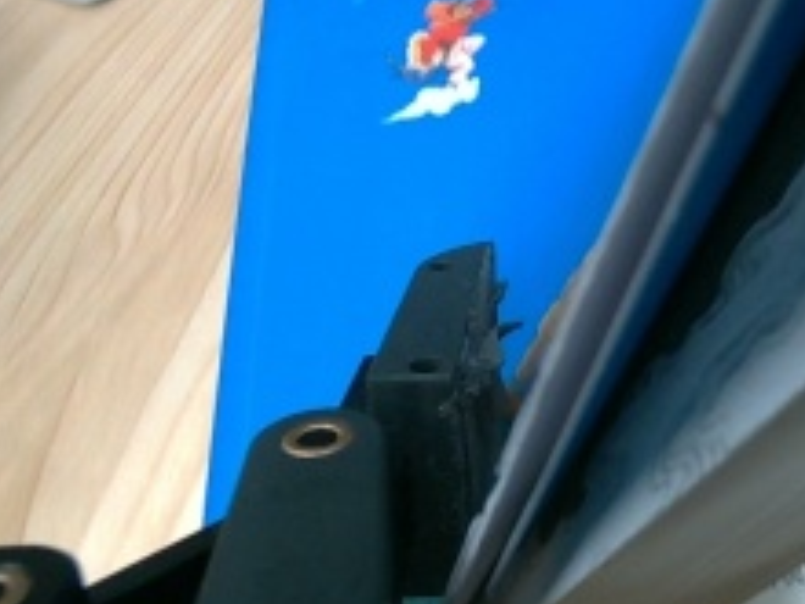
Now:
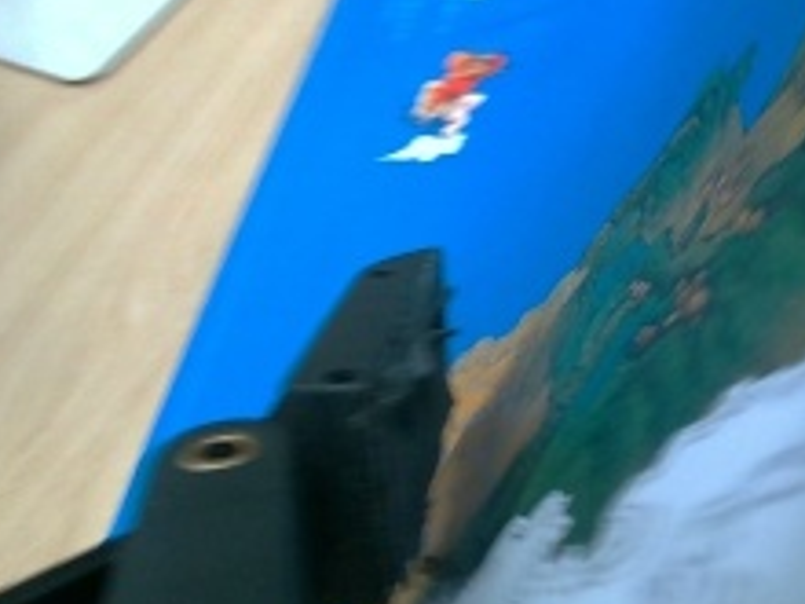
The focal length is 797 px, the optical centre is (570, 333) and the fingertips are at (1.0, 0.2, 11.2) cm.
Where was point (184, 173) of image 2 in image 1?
[185, 89]
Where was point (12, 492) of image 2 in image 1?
[5, 393]
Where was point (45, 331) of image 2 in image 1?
[48, 239]
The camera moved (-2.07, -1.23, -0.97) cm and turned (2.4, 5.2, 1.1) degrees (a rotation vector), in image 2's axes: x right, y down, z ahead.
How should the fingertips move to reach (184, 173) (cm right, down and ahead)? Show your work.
Same point in image 1: (185, 89)
Lens distortion: small
With the camera's turn undone = (185, 89) rotated by (-2.4, -5.2, -1.1) degrees = (92, 122)
Disparity in x = 92 - 184 = -92 px
Pixels from centre = 92 - 570 = -478 px
Depth = (focal length · move right - pixels from centre · move ahead) / disparity = (797 · (-2.07) - (-478) · (-0.97)) / (-92) = (-1649.79 - 463.66) / (-92) = -2113.45 / (-92) = 23.0 cm
Right of the camera = (x - centre x) · depth / focal length = (184 - 570) · 23.0 / 797 = -11.1 cm
Down from the camera = (y - centre y) · depth / focal length = (173 - 333) · 23.0 / 797 = -4.6 cm
From the fingertips = (right, down, depth) - fingertips = (-11.1, -4.6, 23.0) - (1.0, 0.2, 11.2) = (-12.1, -4.8, 11.8) cm
Between the fingers? no
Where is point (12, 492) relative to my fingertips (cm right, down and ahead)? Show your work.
Same point in image 1: (5, 393)
Lens distortion: small
With the camera's turn undone = (5, 393) rotated by (-2.4, -5.2, -1.1) degrees = (-113, 445)
Disparity in x = -113 - 12 = -125 px
Pixels from centre = -113 - 570 = -683 px
Depth = (focal length · move right - pixels from centre · move ahead) / disparity = (797 · (-2.07) - (-683) · (-0.97)) / (-125) = (-1649.79 - 662.51) / (-125) = -2312.3 / (-125) = 18.5 cm
Right of the camera = (x - centre x) · depth / focal length = (12 - 570) · 18.5 / 797 = -13.0 cm
Down from the camera = (y - centre y) · depth / focal length = (492 - 333) · 18.5 / 797 = 3.7 cm
From the fingertips = (right, down, depth) - fingertips = (-13.0, 3.7, 18.5) - (1.0, 0.2, 11.2) = (-14.0, 3.5, 7.3) cm
Between the fingers? no
